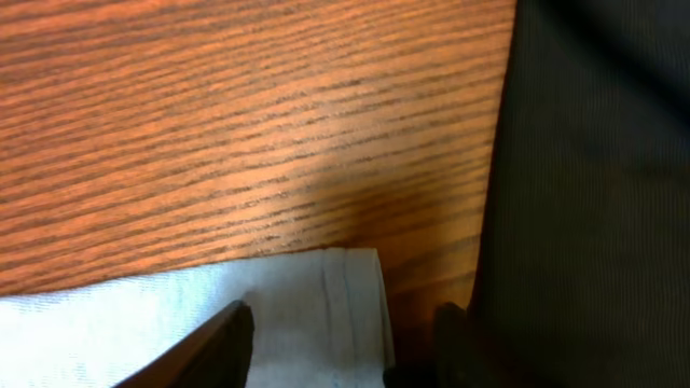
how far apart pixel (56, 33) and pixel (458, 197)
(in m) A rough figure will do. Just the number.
0.13
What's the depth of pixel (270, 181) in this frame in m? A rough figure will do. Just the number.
0.11
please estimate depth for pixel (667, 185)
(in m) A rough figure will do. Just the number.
0.10
